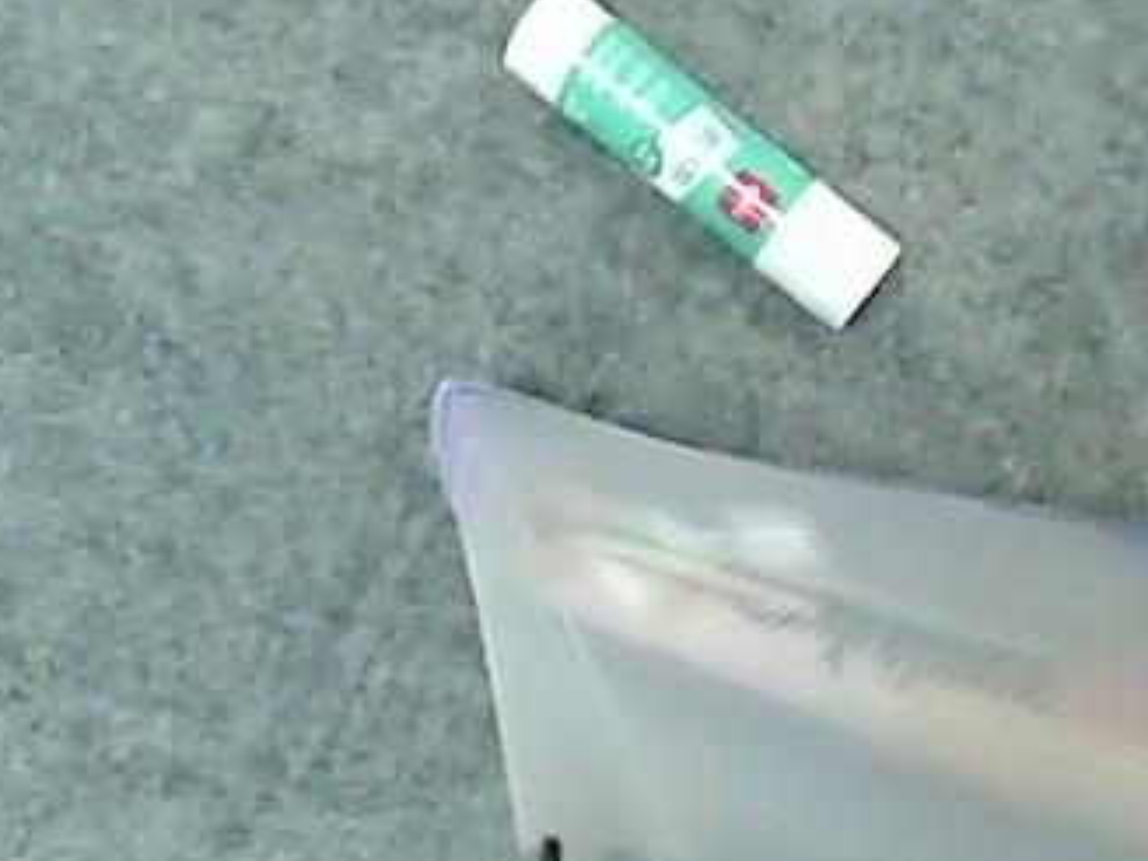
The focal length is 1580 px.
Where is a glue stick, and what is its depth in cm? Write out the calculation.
Location: (575, 54)
Edges: (526, 14), (873, 292)
Apparent size = sqrt((873 - 526)**2 + (292 - 14)**2) = 445 px
Real size ~ 8.1 cm
Distance from the camera = focal length * real size / apparent size = 1580 * 8.1 / 445 = 28.8 cm
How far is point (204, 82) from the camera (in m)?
0.294
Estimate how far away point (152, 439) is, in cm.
28.4
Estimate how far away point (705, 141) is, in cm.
28.8
